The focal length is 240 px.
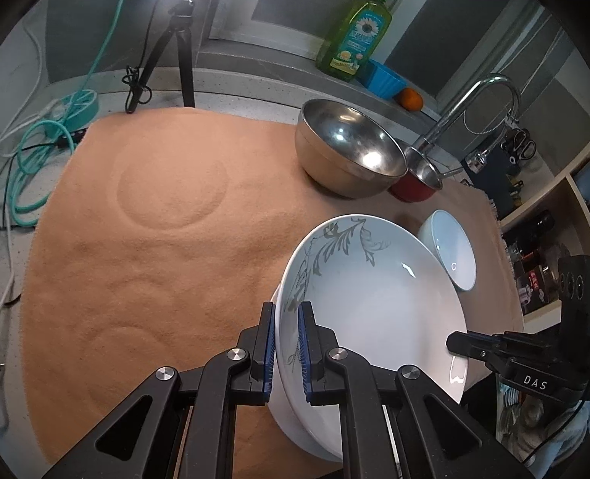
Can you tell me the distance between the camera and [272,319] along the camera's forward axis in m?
0.101

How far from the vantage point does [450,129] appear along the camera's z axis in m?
0.621

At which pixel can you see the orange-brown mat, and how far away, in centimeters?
(139, 243), 16.7 centimeters

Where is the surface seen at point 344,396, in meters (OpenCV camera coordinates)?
(0.017, 0.051, 0.063)

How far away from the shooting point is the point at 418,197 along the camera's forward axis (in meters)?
0.310

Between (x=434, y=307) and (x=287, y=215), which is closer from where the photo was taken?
(x=434, y=307)

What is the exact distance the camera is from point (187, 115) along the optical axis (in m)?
0.260

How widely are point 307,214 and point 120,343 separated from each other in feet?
0.702

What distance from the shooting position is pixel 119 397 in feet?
0.347

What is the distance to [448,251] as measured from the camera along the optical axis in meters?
0.277

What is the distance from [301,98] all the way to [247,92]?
110 mm

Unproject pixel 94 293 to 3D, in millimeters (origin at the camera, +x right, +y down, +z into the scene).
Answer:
(-161, 42, 133)

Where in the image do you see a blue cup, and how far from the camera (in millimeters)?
[384,77], 403 millimeters

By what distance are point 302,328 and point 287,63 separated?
47.6 cm

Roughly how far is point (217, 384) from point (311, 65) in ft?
1.806

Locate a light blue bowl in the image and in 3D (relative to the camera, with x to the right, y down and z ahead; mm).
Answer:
[452, 257], at (220, 23, 274)

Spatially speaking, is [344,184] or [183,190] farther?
[344,184]

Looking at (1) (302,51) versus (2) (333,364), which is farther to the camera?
(1) (302,51)

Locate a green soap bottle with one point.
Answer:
(352,37)

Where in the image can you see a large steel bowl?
[349, 146]

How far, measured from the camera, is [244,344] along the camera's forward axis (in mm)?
82

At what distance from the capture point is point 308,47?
0.405 m

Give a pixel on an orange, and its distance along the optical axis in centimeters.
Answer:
(411,98), 46.3 centimeters
